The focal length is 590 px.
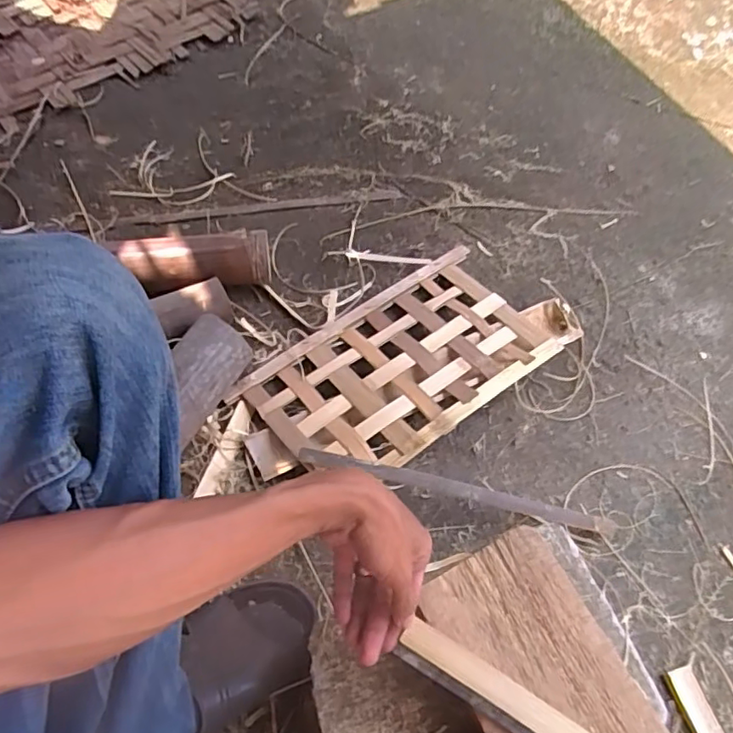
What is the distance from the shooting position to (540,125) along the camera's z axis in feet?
3.311

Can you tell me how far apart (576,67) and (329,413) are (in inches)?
32.87

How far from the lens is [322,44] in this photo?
110.7cm

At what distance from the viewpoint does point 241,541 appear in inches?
13.38

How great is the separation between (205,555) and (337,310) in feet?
1.725

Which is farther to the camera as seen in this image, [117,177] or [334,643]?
[117,177]

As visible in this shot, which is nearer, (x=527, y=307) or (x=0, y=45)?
(x=527, y=307)

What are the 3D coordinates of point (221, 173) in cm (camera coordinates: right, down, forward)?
(-22.7, -30.0, 95.3)

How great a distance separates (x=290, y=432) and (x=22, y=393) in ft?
1.441

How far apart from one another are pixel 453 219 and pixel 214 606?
639 mm

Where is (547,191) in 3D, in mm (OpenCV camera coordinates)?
(288, -275, 947)

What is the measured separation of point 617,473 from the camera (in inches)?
27.42

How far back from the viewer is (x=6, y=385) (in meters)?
0.266

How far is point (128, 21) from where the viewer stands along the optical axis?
1.119 metres

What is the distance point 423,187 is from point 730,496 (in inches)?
24.36

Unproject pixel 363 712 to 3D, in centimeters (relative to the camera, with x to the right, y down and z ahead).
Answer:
(-0.3, 29.4, 47.6)

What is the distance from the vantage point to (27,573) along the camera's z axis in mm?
269

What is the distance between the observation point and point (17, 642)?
0.852 feet

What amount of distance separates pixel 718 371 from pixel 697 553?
26.1 cm

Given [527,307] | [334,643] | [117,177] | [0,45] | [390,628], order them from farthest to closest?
[0,45] > [117,177] > [527,307] > [334,643] > [390,628]

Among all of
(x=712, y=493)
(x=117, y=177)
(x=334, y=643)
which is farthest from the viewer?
(x=117, y=177)

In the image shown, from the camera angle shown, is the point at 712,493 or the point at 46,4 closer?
the point at 712,493

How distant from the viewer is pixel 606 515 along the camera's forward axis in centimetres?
66.1
